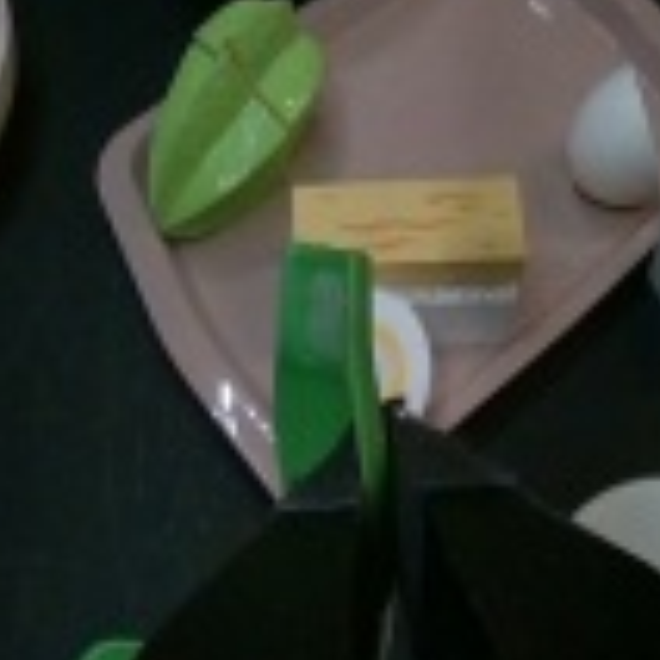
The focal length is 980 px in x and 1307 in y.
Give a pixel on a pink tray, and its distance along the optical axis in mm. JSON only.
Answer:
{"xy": [563, 59], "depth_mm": 381}

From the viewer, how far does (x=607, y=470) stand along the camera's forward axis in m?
0.308

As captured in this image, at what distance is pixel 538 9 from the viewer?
0.394m

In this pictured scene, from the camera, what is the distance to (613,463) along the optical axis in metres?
0.310

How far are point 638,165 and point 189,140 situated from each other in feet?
0.503

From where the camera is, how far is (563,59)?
15.01 inches

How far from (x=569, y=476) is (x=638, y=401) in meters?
0.033

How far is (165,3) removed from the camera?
40.4cm

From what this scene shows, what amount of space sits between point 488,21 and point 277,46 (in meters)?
0.097

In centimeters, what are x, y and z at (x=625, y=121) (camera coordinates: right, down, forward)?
(10.0, -5.3, 32.7)

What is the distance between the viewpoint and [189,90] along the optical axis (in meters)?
0.334

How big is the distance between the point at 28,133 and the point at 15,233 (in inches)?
1.44

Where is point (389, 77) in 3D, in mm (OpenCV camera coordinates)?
(23, -74, 379)

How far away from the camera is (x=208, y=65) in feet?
1.096

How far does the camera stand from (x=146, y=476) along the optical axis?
1.020ft
